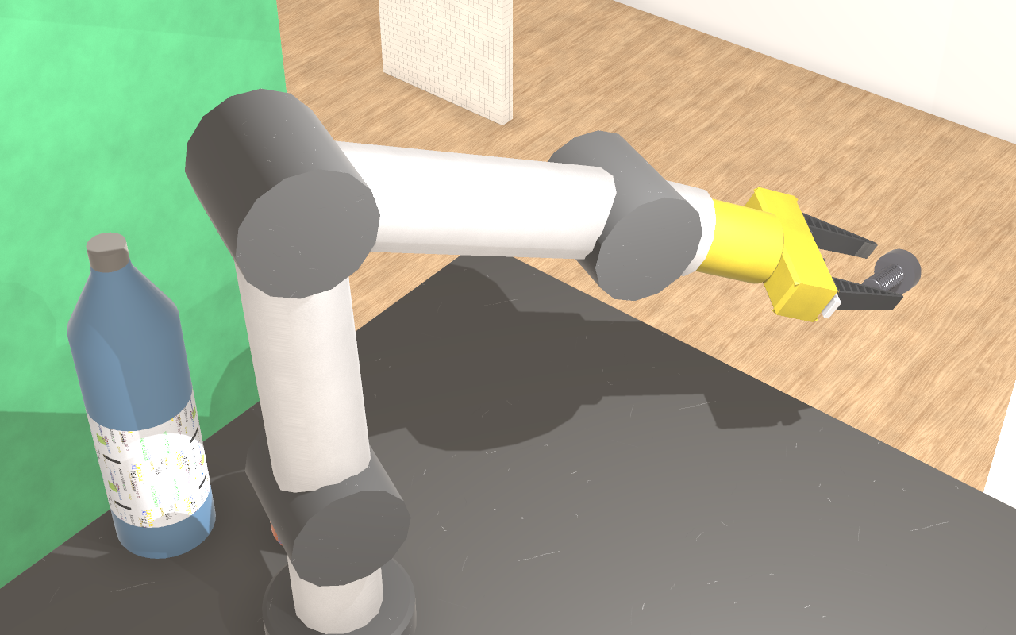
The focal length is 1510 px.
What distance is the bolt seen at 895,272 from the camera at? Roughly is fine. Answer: About 1.3 m
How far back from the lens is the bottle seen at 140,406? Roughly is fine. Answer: About 1.2 m
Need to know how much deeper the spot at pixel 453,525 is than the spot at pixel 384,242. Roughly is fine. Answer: About 0.3 m
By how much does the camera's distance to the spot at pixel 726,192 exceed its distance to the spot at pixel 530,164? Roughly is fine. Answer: About 1.9 m
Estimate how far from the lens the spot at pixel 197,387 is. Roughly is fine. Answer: About 1.9 m
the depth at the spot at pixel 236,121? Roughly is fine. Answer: About 1.0 m
